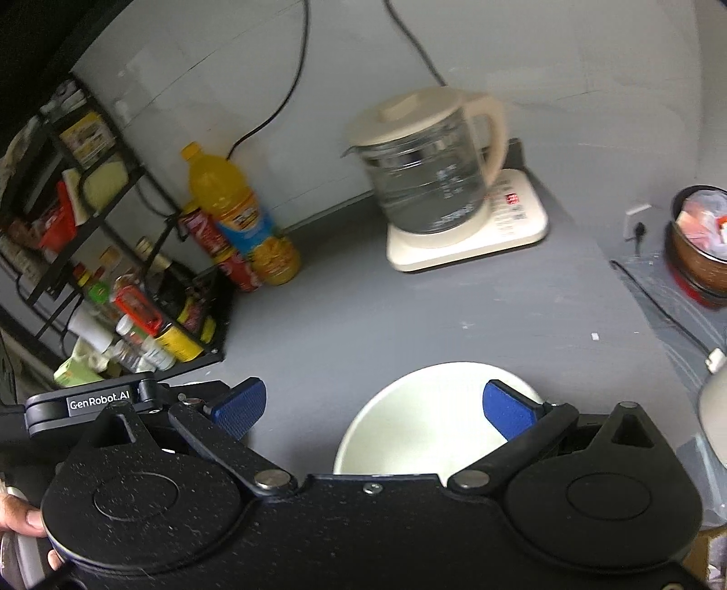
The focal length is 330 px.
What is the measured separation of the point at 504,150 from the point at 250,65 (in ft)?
1.277

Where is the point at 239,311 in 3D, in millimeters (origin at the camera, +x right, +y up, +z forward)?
(-243, -27, 591)

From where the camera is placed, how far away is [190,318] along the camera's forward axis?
1.625ft

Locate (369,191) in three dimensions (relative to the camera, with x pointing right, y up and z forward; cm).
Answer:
(-0.4, 18.1, 56.3)

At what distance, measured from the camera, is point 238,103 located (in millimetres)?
424

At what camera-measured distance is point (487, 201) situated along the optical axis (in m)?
0.419

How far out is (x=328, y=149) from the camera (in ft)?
1.644

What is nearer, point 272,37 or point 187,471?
point 187,471

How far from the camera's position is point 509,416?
0.108m

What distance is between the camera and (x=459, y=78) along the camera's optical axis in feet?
1.388

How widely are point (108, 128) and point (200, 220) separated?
246 millimetres

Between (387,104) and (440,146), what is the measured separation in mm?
97

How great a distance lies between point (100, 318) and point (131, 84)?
18.30 inches

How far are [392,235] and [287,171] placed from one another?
0.210 m

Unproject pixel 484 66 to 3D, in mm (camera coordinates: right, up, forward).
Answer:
(173, 353, 407)

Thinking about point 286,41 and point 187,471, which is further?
point 286,41

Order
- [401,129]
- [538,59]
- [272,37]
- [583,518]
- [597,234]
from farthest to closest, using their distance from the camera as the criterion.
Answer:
1. [597,234]
2. [538,59]
3. [272,37]
4. [401,129]
5. [583,518]

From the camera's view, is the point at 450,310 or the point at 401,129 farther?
the point at 450,310

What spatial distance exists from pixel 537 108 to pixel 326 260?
1.494 feet

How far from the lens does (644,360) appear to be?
0.257m

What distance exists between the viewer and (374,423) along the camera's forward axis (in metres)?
0.254

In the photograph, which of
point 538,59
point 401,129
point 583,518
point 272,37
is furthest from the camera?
point 538,59

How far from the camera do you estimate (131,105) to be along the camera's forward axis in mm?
381
